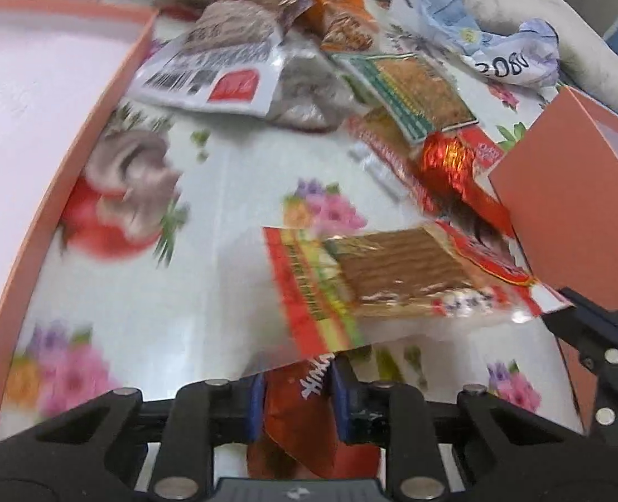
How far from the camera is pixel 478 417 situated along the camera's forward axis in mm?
82

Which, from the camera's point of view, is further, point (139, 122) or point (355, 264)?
point (139, 122)

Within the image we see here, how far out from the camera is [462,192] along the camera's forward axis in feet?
0.956

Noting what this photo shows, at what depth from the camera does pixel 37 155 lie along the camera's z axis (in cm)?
20.7

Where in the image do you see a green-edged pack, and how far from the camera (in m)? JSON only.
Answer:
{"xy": [413, 90], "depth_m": 0.348}

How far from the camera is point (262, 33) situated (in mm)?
262

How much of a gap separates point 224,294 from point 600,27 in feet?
6.964

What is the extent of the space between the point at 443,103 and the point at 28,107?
34.3 cm

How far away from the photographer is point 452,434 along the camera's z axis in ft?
0.301

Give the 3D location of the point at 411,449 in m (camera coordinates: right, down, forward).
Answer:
(0.020, 0.037, 0.071)

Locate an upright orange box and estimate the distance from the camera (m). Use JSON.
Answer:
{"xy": [553, 185], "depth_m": 0.288}

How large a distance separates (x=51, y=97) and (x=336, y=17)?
0.247 meters

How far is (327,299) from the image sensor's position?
0.154 metres

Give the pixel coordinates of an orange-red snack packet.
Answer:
(296, 436)

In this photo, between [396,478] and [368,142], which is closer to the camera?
[396,478]

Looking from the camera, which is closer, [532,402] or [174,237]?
[174,237]

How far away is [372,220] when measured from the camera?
27.3 centimetres

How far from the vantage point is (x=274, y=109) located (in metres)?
0.272

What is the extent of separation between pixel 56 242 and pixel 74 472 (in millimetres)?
166

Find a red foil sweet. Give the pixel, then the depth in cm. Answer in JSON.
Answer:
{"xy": [447, 163], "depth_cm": 29.4}

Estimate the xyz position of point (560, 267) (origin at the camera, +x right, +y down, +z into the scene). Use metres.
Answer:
(0.195, 0.011, 0.281)

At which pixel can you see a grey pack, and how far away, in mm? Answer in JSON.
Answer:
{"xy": [212, 68], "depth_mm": 268}
